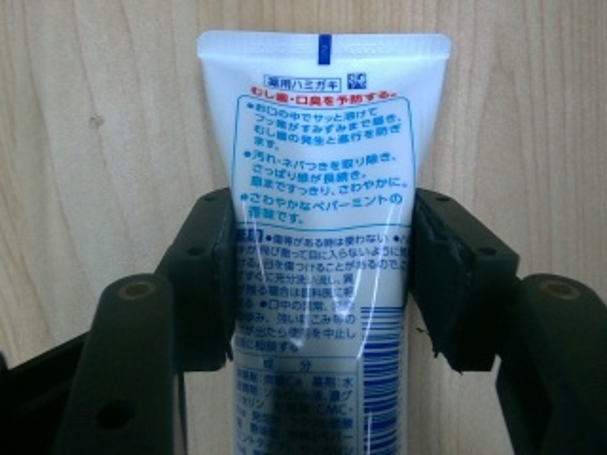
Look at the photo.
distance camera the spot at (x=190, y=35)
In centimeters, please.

The spot at (x=190, y=35) sits about 11.6 cm away.

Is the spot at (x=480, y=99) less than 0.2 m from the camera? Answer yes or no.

yes

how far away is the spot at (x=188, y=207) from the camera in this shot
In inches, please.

About 4.6 in.

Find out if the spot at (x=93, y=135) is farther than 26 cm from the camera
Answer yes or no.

no

